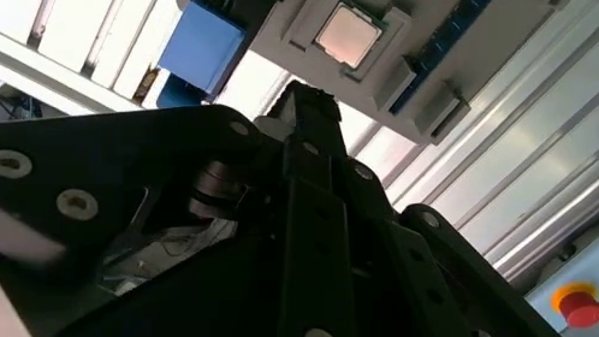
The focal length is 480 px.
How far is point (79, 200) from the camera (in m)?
0.07
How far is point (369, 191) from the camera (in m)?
0.12
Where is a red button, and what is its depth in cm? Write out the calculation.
Location: (582, 311)
Endpoints: (571, 292), (591, 325)
Size in the image = √((591 − 571)² + (325 − 292)²) = 39 px
Physical size ≈ 2.9 cm
Depth = focal length × physical size ÷ size in the image = 480 × 2.9 ÷ 39 = 35.7 cm
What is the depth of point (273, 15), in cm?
30.5
